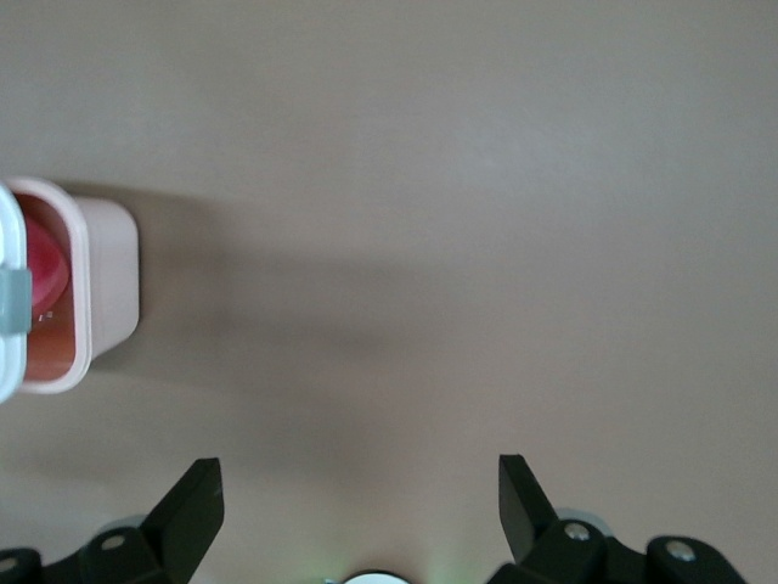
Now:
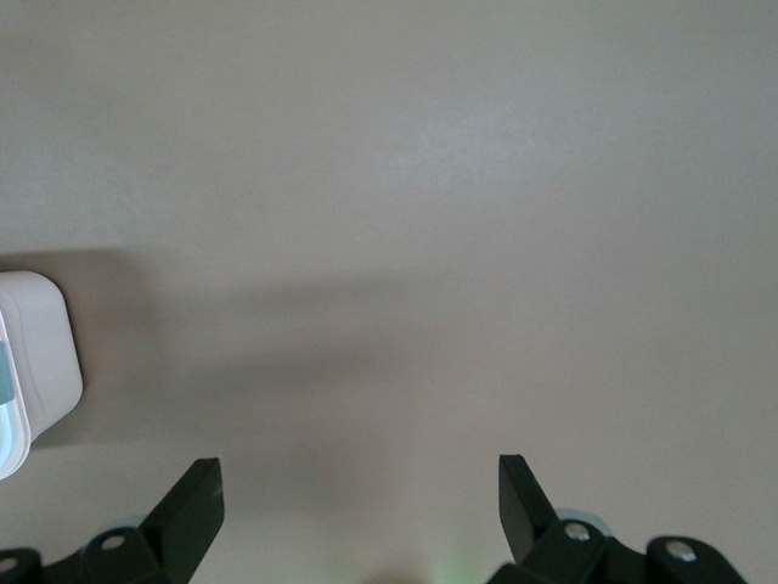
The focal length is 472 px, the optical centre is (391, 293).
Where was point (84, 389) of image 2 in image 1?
[139, 322]
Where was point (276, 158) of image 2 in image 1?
[365, 137]
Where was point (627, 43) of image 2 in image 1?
[748, 85]
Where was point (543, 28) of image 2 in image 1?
[662, 55]
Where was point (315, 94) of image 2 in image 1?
[417, 81]
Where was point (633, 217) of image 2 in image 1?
[711, 264]
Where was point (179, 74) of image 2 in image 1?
[288, 38]
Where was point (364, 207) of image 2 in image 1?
[441, 201]
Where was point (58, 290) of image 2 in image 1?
[135, 225]
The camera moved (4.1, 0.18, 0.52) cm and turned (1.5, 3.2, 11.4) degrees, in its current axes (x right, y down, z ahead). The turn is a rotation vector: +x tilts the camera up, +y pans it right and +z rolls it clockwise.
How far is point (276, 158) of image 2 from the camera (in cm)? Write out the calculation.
In image 1: (365, 137)
Lens distortion: small
Corrected for the turn = (365, 137) rotated by (-1.5, -3.2, -11.4) degrees = (310, 160)
Disparity in x = 310 - 276 = 34 px
Pixels from centre = 310 - 391 = -81 px
Depth = (focal length × move right - pixels from centre × move ahead) / disparity = (472 × 4.1 - (-81) × 0.52) / 34 = (1935.2 - (-42.12)) / 34 = 1977.32 / 34 = 58.2 cm
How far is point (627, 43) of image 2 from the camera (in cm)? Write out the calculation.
In image 1: (748, 85)
Lens distortion: small
Corrected for the turn = (748, 85) rotated by (-1.5, -3.2, -11.4) degrees = (660, 46)
Disparity in x = 660 - 627 = 33 px
Pixels from centre = 660 - 391 = 269 px
Depth = (focal length × move right - pixels from centre × move ahead) / disparity = (472 × 4.1 - 269 × 0.52) / 33 = (1935.2 - 139.88) / 33 = 1795.32 / 33 = 54.4 cm
